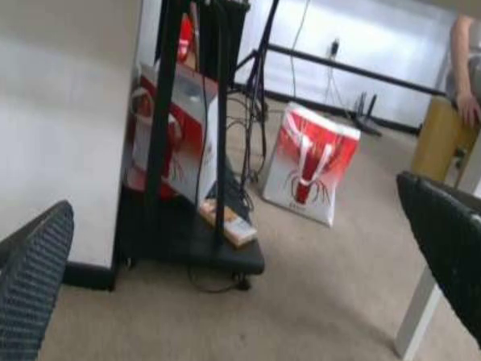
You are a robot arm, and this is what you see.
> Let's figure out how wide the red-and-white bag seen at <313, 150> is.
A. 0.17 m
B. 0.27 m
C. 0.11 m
B
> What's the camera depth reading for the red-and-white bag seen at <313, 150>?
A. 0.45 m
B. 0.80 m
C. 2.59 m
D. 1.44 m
D
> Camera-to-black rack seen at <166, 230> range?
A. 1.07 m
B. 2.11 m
A
